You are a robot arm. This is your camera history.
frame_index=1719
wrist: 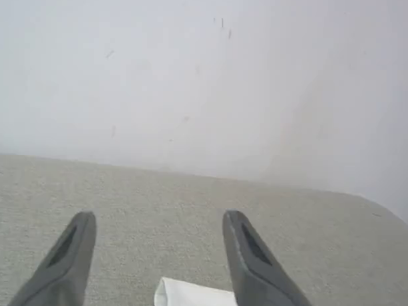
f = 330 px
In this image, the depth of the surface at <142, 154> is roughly 60.5 centimeters.
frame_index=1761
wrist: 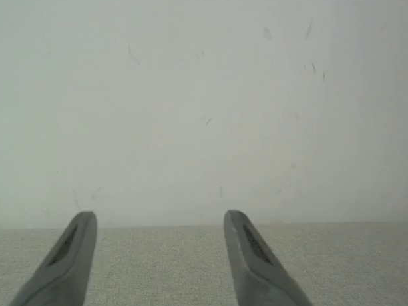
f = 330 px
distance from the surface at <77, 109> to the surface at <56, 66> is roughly 7.0 centimeters
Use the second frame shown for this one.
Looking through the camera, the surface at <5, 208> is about 55.3 centimeters away.
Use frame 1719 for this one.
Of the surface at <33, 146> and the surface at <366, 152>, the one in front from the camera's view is the surface at <33, 146>.
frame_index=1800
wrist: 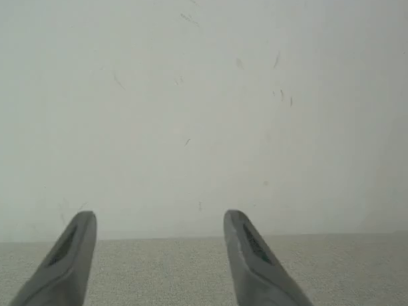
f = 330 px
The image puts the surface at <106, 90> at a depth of 52.9 centimeters.
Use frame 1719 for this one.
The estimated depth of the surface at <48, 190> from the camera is 33.9 centimeters.
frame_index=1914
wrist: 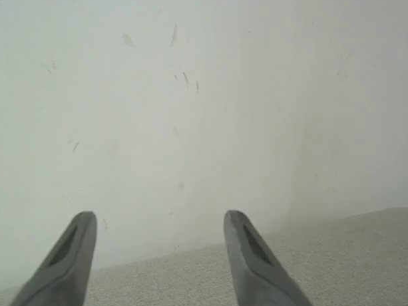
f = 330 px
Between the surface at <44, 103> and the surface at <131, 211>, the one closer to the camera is the surface at <44, 103>.
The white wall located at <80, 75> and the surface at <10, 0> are 10.8 centimeters apart.
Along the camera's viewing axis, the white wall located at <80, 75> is 40.2 centimeters out.
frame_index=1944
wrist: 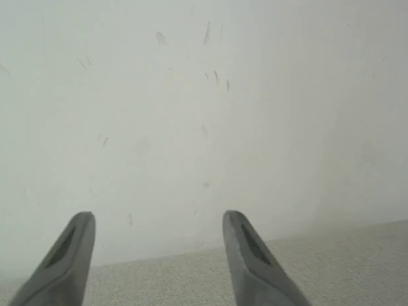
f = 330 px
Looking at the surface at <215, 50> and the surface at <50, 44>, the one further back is the surface at <215, 50>.
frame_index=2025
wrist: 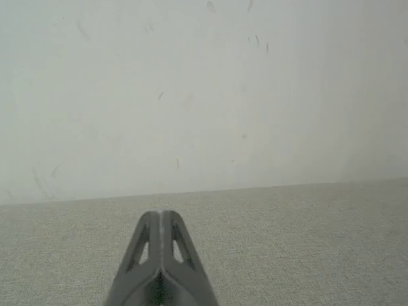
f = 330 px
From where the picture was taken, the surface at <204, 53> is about 54.2 centimeters away.
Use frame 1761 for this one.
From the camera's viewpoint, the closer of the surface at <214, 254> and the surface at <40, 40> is the surface at <214, 254>.
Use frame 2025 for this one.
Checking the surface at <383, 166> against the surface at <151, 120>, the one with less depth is the surface at <151, 120>.
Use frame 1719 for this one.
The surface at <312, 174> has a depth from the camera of 78.1 centimeters.
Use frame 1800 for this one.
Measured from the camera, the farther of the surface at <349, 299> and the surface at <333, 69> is the surface at <333, 69>.
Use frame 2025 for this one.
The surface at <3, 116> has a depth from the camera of 51.5 centimeters.
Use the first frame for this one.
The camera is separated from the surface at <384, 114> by 74.1 centimeters.
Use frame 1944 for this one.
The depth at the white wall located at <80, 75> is 40.4 centimeters.
